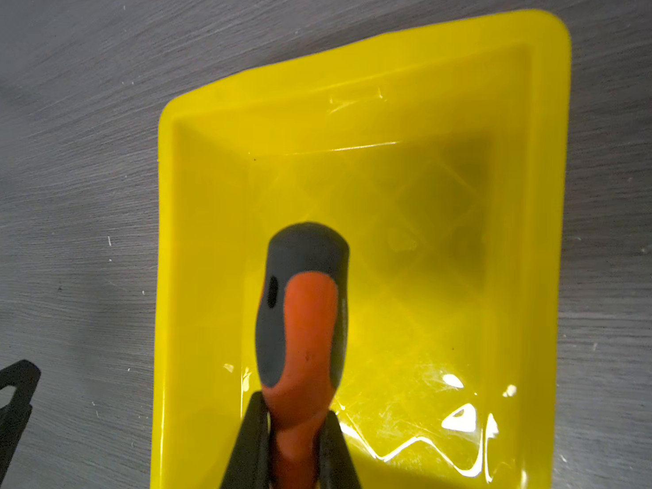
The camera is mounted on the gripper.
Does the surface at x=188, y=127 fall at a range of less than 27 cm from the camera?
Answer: Yes.
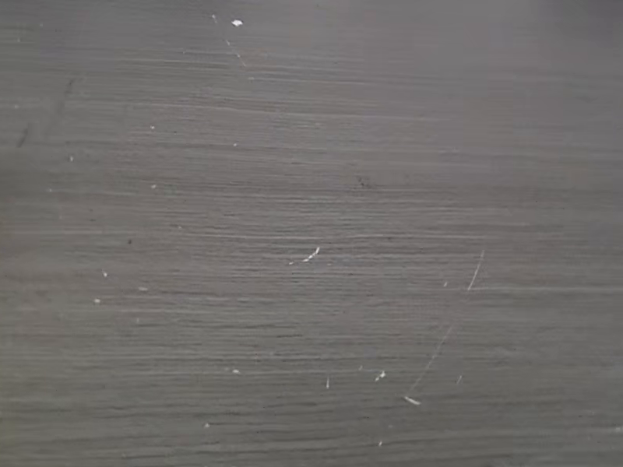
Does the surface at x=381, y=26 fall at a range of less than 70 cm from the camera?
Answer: Yes.
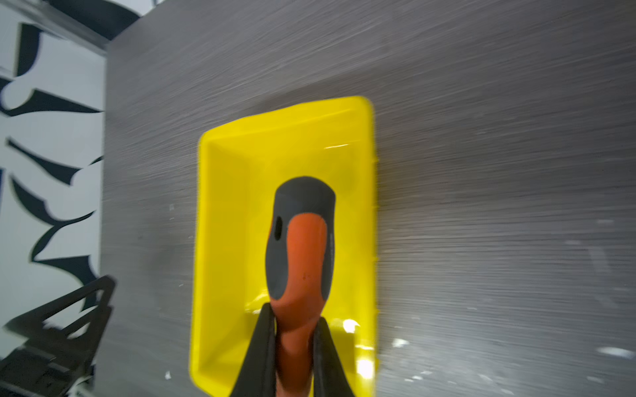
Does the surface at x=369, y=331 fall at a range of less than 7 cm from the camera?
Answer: No.
